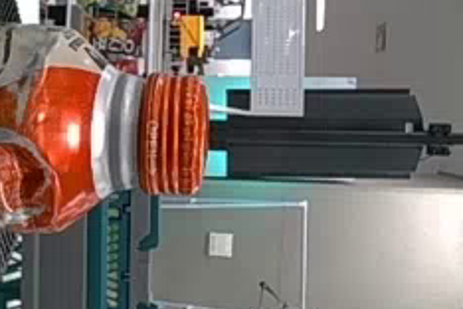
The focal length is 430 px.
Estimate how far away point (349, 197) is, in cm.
225.8
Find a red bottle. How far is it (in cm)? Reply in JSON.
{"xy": [46, 119], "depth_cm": 11.2}
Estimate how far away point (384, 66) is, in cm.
404.2
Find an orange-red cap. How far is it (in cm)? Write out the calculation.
Location: (173, 133)
Opposite edges: (174, 74), (174, 195)
Size in pixels = 195 - 74 = 121 px
True size ~ 3.7 cm
Distance = focal length * true size / size in pixels = 430 * 3.7 / 121 = 13.1 cm
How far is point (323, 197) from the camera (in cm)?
227.2
